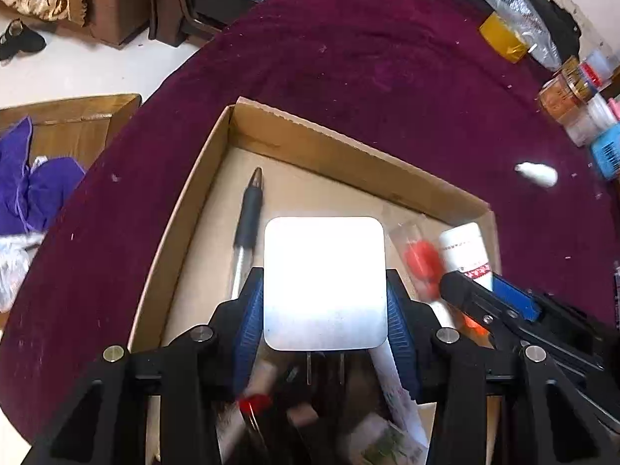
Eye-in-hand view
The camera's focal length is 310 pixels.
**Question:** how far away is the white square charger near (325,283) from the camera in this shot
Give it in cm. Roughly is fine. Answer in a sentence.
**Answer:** The camera is separated from the white square charger near (325,283) by 10 cm.

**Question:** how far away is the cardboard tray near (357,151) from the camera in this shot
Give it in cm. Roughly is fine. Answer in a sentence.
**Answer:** The camera is separated from the cardboard tray near (357,151) by 19 cm.

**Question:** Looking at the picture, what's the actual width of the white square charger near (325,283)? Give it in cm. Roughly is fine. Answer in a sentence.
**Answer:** The breadth of the white square charger near (325,283) is about 4 cm.

